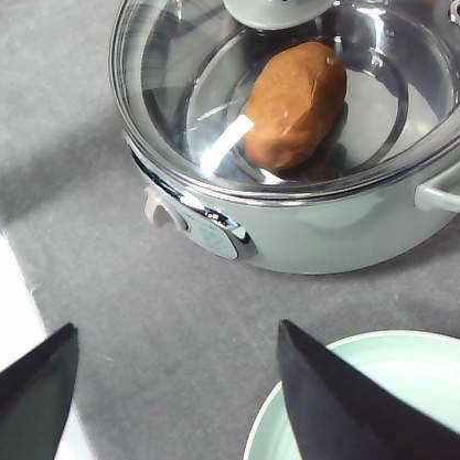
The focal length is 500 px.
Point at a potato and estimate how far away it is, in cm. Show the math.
Pixel: (297, 96)
Edge pixels: (262, 167), (323, 45)
Apparent size = sqrt((323 - 262)^2 + (167 - 45)^2) = 136 px
Real size ≈ 8.9 cm
Depth = focal length * real size / apparent size = 500 * 8.9 / 136 = 32.7 cm
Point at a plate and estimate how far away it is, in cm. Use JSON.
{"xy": [451, 380], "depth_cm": 31.0}
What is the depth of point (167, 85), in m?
0.377
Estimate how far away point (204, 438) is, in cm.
35.3
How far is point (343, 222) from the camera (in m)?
0.269
